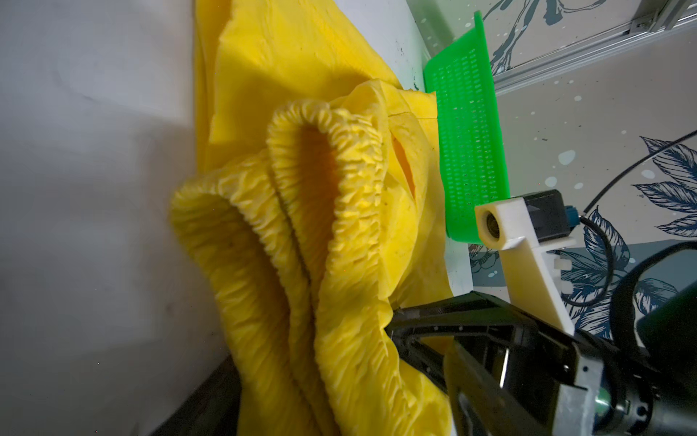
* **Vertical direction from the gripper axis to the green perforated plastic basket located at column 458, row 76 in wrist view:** up
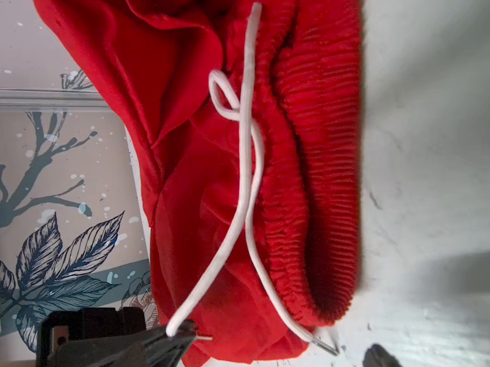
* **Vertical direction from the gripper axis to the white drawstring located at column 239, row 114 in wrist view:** up
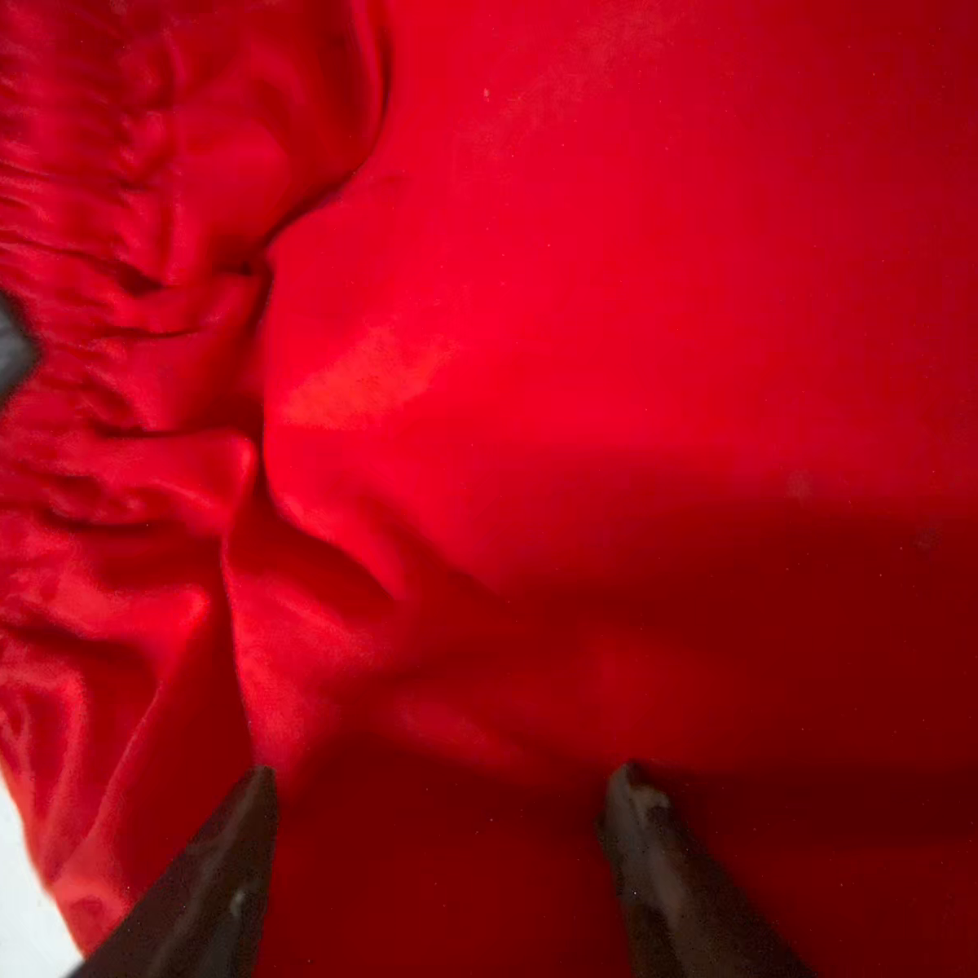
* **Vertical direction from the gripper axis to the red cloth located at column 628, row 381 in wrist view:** up
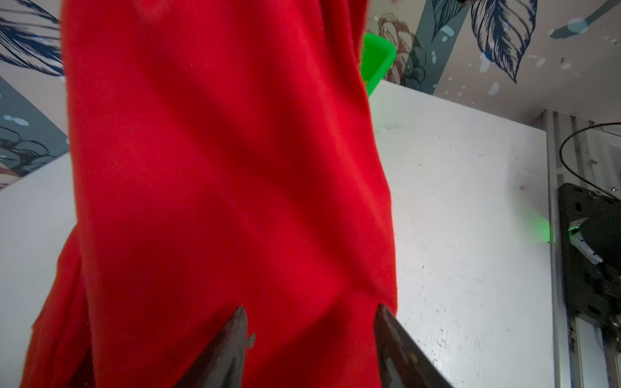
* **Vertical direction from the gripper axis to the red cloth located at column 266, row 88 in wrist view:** up
